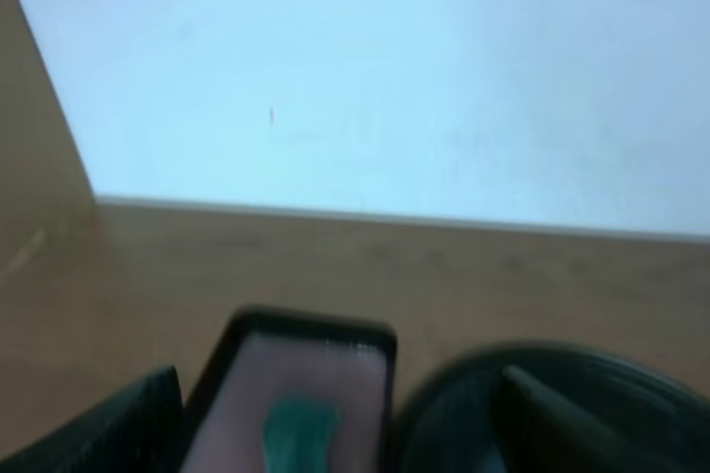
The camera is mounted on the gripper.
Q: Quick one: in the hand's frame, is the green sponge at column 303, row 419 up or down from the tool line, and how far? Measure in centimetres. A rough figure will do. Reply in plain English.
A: The up/down move of the end effector in its own frame that lines it up with the green sponge at column 303, row 419 is 25 cm down.
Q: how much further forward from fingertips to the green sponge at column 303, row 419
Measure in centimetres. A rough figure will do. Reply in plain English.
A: Only counting the approach direction, the green sponge at column 303, row 419 is forward of the fingertip plane by 20 cm.
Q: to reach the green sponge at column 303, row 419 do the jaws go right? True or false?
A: false
